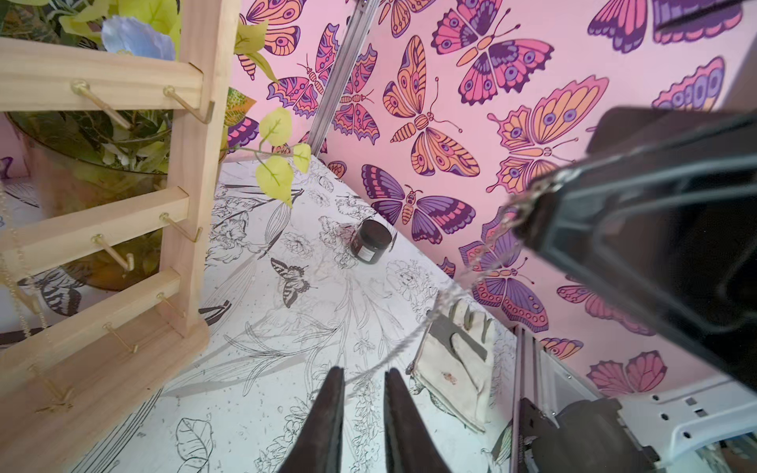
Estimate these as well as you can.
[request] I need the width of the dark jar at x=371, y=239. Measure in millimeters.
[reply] 68 mm
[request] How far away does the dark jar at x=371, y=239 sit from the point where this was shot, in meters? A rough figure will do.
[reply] 0.53 m
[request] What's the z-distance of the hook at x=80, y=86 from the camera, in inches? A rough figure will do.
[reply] 5 in
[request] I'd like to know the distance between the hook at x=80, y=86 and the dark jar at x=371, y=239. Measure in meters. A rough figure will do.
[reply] 0.44 m
